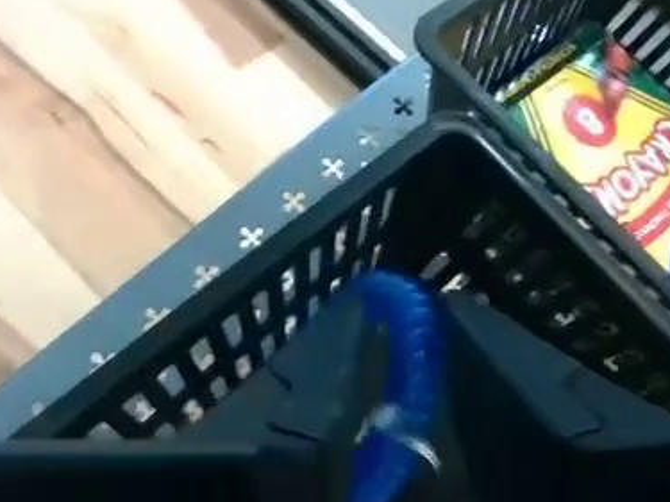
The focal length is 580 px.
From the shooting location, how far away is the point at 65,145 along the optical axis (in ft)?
0.998

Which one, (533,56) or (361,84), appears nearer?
(533,56)

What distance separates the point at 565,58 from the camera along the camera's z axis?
0.184 m

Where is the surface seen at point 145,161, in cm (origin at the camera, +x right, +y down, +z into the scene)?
(-9.9, -4.7, 30.9)

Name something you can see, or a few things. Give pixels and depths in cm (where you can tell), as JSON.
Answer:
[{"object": "small blue coiled ring", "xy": [404, 352]}, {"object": "crayon box", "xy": [660, 193], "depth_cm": 17.1}]

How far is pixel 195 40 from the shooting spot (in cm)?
34.0

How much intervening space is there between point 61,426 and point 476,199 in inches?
3.61

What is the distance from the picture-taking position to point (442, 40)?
131mm

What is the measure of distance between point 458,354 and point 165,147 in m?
0.256

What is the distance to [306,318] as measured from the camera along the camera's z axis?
0.456ft

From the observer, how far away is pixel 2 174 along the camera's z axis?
0.294m

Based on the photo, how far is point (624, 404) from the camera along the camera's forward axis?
0.064m

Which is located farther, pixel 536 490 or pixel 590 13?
pixel 590 13

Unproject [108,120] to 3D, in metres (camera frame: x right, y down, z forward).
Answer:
(-0.121, -0.070, 0.313)

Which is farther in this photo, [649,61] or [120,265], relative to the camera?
[120,265]

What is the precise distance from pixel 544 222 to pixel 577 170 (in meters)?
0.060

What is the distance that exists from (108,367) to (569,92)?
15.3 centimetres

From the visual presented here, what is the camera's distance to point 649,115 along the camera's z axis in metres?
0.181
